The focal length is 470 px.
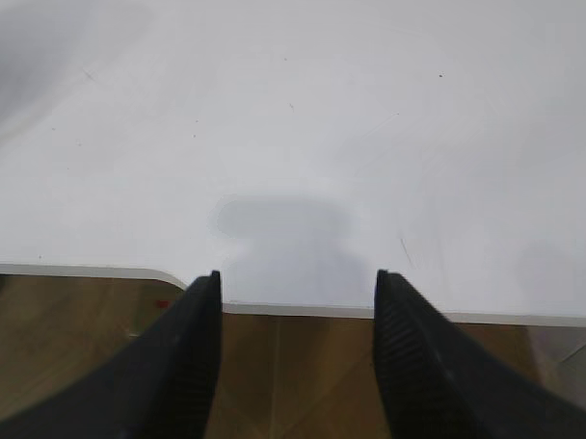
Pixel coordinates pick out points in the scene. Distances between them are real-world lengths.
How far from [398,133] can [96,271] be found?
10.67 inches

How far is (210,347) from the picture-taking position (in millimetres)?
105

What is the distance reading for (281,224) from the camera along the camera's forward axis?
0.364 m

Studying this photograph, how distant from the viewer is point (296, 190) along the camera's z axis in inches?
15.06

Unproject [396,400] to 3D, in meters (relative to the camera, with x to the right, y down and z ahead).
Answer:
(0.022, 0.038, 0.101)

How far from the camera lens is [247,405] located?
43.53 inches

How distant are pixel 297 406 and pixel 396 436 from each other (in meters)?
1.076

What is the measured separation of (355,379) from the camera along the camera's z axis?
1.142m

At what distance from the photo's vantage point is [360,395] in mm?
1123

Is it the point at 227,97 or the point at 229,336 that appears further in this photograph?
the point at 229,336

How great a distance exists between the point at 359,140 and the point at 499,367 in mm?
349

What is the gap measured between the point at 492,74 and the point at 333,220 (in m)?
0.240

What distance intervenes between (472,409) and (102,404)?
0.168 ft

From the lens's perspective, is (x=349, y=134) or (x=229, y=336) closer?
(x=349, y=134)

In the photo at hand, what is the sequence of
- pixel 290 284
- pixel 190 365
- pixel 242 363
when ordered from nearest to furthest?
pixel 190 365
pixel 290 284
pixel 242 363

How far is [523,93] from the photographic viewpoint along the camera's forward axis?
449mm

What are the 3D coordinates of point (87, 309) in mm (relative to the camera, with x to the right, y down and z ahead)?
(-524, 229, 1229)

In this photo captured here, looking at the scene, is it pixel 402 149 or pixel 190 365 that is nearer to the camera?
pixel 190 365

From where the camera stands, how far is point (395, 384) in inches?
4.01

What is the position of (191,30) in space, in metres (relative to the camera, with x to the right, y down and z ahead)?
(-0.107, -0.200, 0.497)

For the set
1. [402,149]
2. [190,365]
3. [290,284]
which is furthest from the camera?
[402,149]

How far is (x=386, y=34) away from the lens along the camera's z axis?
19.53 inches

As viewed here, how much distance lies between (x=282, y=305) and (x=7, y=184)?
24.4 cm
